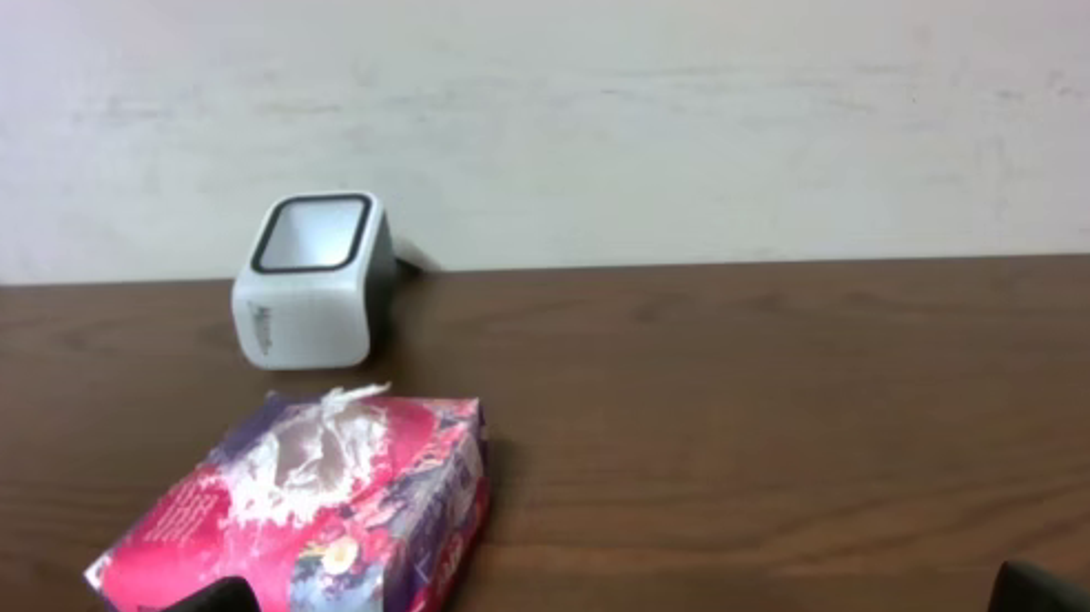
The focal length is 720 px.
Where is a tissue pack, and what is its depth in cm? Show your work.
Pixel: (331, 504)
Edge pixels: (161, 500), (465, 549)
Span in the image = sqrt((465 - 161)**2 + (549 - 500)**2) = 308 px
Physical span ~ 12.2 cm
Distance = focal length * physical span / span in the image = 720 * 12.2 / 308 = 28.5 cm
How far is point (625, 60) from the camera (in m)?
0.522
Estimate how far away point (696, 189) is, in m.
0.572
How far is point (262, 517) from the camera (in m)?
0.273
